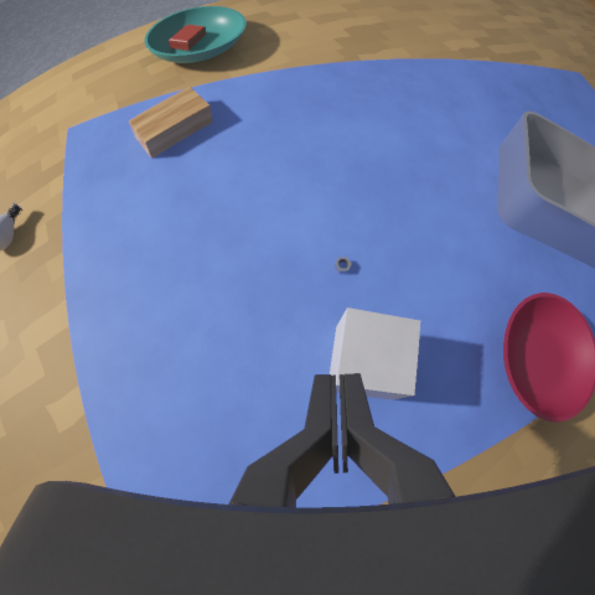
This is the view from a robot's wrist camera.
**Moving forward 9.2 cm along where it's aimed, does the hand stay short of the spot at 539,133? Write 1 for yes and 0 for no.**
1

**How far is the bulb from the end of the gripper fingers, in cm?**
Roughly 27.5 cm.

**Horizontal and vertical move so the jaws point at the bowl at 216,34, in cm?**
Correction is 12.3 cm left and 20.3 cm up.

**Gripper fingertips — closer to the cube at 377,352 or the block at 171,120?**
That's the cube.

